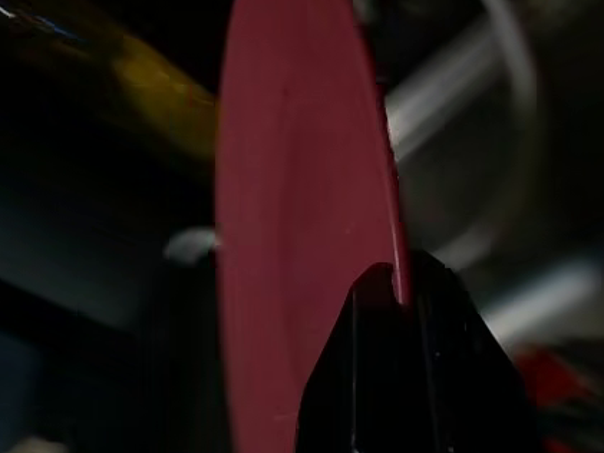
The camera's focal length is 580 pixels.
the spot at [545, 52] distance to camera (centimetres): 34.9
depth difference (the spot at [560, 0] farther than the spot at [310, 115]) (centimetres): 15.6
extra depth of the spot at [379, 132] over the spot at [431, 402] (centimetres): 2.7
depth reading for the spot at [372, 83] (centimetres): 10.3
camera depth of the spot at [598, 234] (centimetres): 40.8
